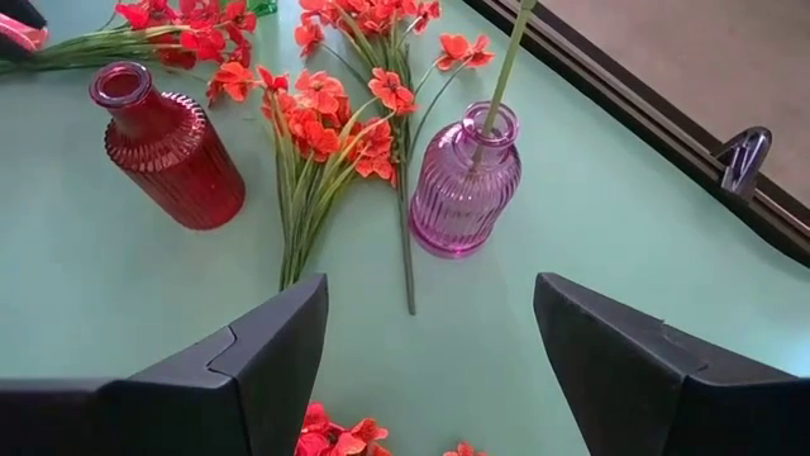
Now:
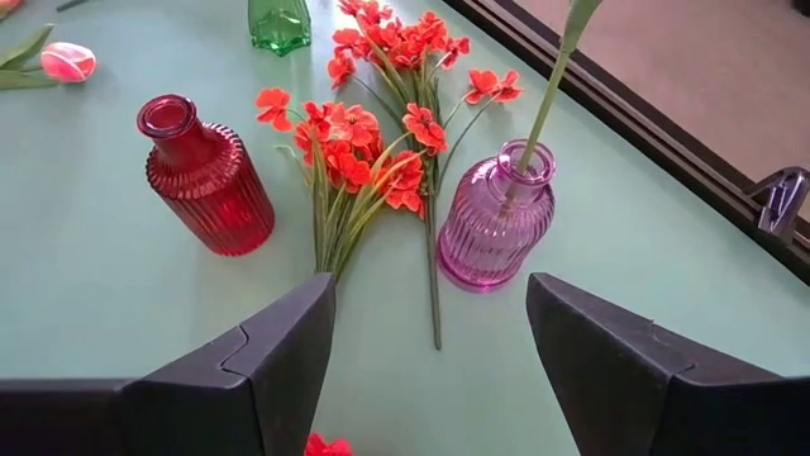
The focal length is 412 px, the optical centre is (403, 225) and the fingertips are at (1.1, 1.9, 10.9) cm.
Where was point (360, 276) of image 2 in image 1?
[333, 245]
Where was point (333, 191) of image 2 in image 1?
[301, 161]
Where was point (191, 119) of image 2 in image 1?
[147, 88]
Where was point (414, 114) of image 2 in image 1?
[380, 79]
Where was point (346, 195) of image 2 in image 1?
[315, 164]
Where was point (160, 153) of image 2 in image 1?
[117, 125]
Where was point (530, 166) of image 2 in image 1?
[495, 128]
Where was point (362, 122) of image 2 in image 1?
[328, 88]
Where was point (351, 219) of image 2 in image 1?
[319, 189]
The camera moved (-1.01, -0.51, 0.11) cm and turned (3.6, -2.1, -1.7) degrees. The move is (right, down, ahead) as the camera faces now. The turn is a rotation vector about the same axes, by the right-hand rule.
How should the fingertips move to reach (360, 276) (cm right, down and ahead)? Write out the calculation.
Match in image 1: (333, 245)
Lens distortion: small
Without the rotation = (333, 245) rotated by (-3.6, 2.1, 1.7) degrees = (347, 269)
Disparity in x = 347 − 360 = -13 px
Pixels from centre = 347 − 403 = -56 px
Depth = (focal length × move right − pixels from centre × move ahead) / disparity = (412 × (-1.01) − (-56) × 0.11) / (-13) = (-416.12 − (-6.16)) / (-13) = -409.96 / (-13) = 31.5 cm
Right of the camera = (x − centre x) × depth / focal length = (360 − 403) × 31.5 / 412 = -3.3 cm
Down from the camera = (y − centre y) × depth / focal length = (276 − 225) × 31.5 / 412 = 3.9 cm
Offset = (right, down, depth) − fingertips = (-3.3, 3.9, 31.5) − (1.1, 1.9, 10.9) = (-4.4, 2.0, 20.6) cm
Between the fingers? no
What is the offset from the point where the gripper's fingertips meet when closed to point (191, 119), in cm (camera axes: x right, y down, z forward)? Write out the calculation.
Match in image 1: (147, 88)
Lens distortion: small, but the point shifts too little to triangulate reliably
Depth by eye ≈ 22.3 cm
Right of the camera = (x − centre x) × depth / focal length = (191 − 403) × 22.3 / 412 = -11.5 cm
Down from the camera = (y − centre y) × depth / focal length = (119 − 225) × 22.3 / 412 = -5.7 cm
Offset = (right, down, depth) − fingertips = (-11.5, -5.7, 22.3) − (1.1, 1.9, 10.9) = (-12.6, -7.6, 11.4) cm
Between the fingers? no
